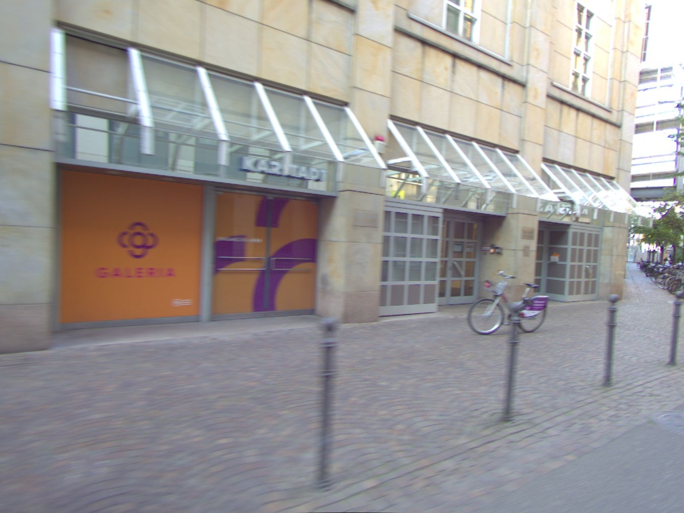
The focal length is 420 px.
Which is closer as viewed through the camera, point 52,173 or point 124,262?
point 52,173

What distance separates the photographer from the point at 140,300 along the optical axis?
683 centimetres

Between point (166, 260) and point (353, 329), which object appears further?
point (353, 329)

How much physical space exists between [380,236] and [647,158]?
26730mm

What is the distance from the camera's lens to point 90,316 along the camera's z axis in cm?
648

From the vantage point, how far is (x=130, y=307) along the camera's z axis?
6746 mm

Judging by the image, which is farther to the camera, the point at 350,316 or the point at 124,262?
the point at 350,316

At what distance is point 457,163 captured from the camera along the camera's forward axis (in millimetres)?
9603

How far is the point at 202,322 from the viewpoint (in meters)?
7.21

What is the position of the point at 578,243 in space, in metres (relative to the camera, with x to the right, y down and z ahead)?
(7.47, -0.38, 13.14)

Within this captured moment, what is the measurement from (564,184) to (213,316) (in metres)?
10.5

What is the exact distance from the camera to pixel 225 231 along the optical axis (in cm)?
751

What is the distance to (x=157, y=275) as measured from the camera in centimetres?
695

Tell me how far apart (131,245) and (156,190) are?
0.92 meters

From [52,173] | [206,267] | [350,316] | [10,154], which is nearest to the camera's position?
[10,154]

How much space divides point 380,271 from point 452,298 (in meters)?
3.22

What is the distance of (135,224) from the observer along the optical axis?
672 centimetres

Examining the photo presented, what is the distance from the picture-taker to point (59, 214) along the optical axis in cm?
617

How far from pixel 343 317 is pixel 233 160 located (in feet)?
10.6

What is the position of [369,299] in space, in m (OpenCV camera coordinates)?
(0.52, 0.80, 8.08)

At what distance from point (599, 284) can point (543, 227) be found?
2832 millimetres

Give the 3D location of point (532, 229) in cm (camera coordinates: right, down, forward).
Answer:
(505, -68, 1105)

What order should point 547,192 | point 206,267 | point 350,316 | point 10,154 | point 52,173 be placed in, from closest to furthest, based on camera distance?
point 10,154 < point 52,173 < point 206,267 < point 350,316 < point 547,192
